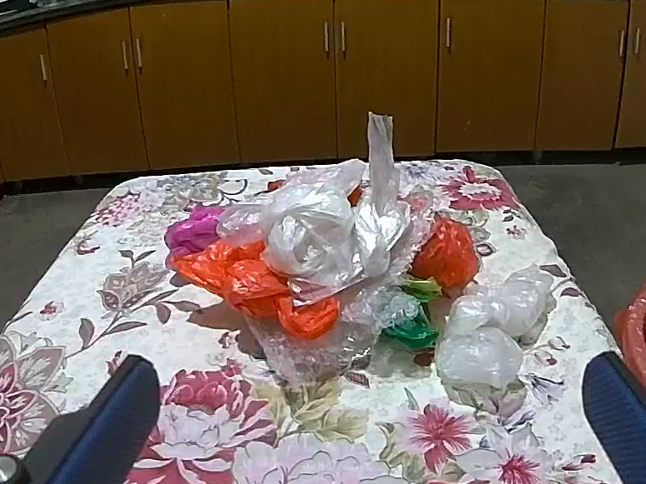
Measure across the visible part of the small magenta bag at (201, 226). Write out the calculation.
Actual span ≈ 7.4 cm
Opposite edges: (170, 252), (227, 205)
Span in the image = √((227 - 170)² + (252 - 205)²) = 74 px
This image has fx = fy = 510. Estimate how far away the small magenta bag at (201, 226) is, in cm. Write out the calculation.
Depth = focal length · actual span / span in the image = 510 · 7.4 / 74 = 51.0 cm
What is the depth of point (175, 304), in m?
0.446
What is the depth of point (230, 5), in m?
1.658
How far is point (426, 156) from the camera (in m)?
2.000
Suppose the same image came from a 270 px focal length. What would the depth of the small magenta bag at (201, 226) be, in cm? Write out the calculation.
Depth = focal length · actual span / span in the image = 270 · 7.4 / 74 = 27.0 cm
